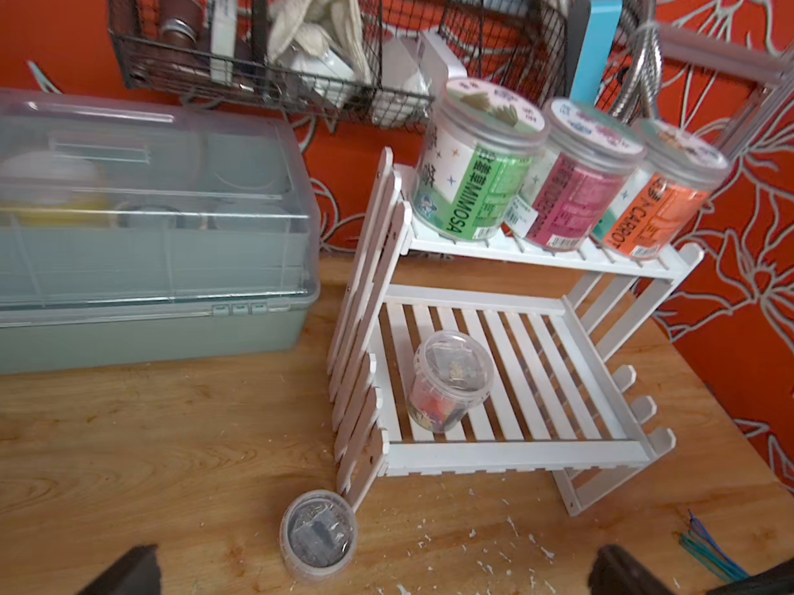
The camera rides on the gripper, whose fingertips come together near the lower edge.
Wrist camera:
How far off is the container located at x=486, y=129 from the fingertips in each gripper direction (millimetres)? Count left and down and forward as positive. [-76, -62, 244]
